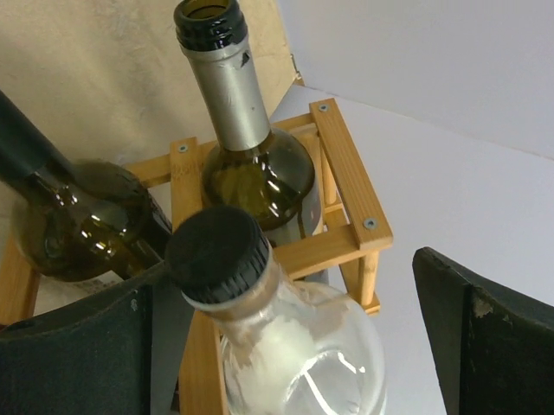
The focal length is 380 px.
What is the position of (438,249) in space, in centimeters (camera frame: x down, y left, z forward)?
(5.0, -19.2, 43.0)

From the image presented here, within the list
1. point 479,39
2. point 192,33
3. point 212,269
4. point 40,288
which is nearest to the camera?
point 212,269

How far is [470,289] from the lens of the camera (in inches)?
3.67

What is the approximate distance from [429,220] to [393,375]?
0.186 metres

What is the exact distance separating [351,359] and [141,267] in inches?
5.39

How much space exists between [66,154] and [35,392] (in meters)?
0.265

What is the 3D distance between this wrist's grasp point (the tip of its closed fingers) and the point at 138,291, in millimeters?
69

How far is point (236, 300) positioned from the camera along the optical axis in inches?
4.10

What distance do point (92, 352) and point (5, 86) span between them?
233mm

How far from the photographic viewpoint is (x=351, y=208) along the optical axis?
8.62 inches

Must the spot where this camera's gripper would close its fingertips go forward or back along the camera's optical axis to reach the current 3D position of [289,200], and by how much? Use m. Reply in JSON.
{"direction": "forward", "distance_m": 0.079}

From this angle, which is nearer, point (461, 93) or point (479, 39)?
point (479, 39)

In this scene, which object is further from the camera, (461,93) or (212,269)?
(461,93)

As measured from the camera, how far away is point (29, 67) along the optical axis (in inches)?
9.88

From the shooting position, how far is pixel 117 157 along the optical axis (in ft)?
1.086

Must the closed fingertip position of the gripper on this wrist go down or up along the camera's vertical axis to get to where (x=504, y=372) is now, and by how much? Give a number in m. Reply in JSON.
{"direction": "down", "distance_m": 0.018}

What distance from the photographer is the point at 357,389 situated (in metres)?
0.182

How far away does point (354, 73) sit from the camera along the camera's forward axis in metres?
0.492

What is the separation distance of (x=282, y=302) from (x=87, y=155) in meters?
0.243

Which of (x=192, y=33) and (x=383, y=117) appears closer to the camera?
(x=192, y=33)

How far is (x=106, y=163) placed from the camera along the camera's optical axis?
225 millimetres

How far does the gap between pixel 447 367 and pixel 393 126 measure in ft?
1.480

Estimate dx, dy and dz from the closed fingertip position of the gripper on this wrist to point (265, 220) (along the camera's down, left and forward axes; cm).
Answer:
(-1.0, 1.9, 7.9)

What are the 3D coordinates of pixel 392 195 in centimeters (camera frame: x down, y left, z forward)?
(-1.5, -14.9, 47.3)

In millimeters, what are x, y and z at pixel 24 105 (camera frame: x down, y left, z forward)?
(-65, 162, 256)

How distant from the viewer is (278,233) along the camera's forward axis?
233mm

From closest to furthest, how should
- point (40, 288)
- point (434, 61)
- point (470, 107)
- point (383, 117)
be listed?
point (40, 288), point (434, 61), point (470, 107), point (383, 117)
